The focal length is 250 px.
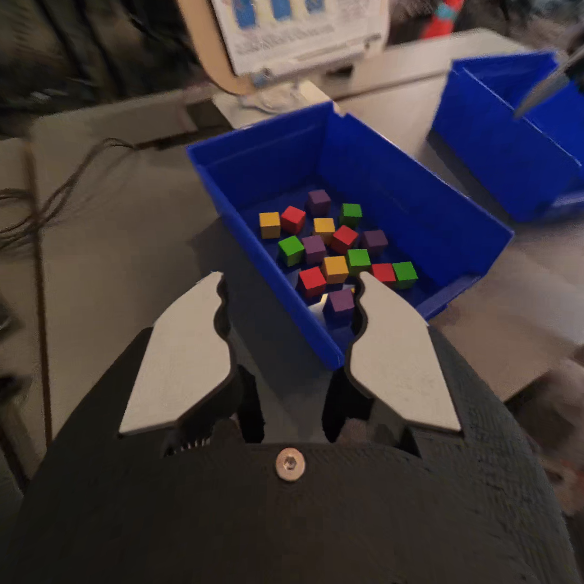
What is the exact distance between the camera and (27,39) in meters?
2.154

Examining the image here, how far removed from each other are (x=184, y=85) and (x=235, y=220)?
2.387 m

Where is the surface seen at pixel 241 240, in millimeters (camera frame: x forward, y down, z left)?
(303, -63, 62)

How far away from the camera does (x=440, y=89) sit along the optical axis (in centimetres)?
57.7

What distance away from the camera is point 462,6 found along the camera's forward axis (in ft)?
9.439

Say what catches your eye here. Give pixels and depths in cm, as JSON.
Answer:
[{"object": "blue bin", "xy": [397, 200], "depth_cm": 31.8}, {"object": "printed sheet", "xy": [300, 29], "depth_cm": 36.4}, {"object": "purple cube", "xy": [341, 300], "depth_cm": 27.9}, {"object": "beige table", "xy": [107, 252], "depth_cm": 33.2}]

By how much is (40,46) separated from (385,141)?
3443mm

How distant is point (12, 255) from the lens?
362mm

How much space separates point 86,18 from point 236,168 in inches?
95.07

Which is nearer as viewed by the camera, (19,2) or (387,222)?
(387,222)

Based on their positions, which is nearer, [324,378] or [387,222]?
[324,378]

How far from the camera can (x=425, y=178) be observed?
28.1cm

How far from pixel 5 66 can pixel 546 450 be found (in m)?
3.605

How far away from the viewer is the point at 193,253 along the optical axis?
336 millimetres

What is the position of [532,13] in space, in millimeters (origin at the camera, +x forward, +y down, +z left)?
(2951, -3279, -2815)

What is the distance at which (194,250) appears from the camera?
0.339m

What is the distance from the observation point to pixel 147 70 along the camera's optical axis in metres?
2.036

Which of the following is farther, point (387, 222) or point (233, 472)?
point (387, 222)
